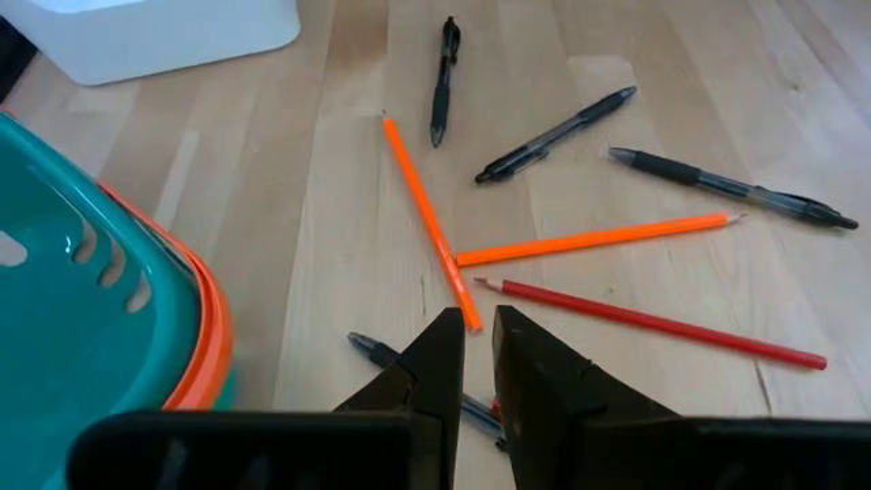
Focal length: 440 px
### Sliding the camera sideways to centre the red pencil near (694, 332), which way should it move, right or left?
A: right
B: left
A: right

### Does dragging the red pencil near (694, 332) leftward take it away from the middle of the image?
A: yes
B: no
B: no

### Cropping away the half of the image with the part of the teal basket near (98, 293), which half would be kept, right or left?
A: right
B: left
A: right

### Poking the teal basket near (98, 293) so it moves away from the image's vertical centre line: left or right side?
A: right
B: left
A: right

### To drag a selection box from the center of the red pencil near (694, 332) to the center of the orange pencil near (415, 188) in top-origin pixel coordinates, would the y displacement be positive or negative?
A: negative
B: positive
A: negative

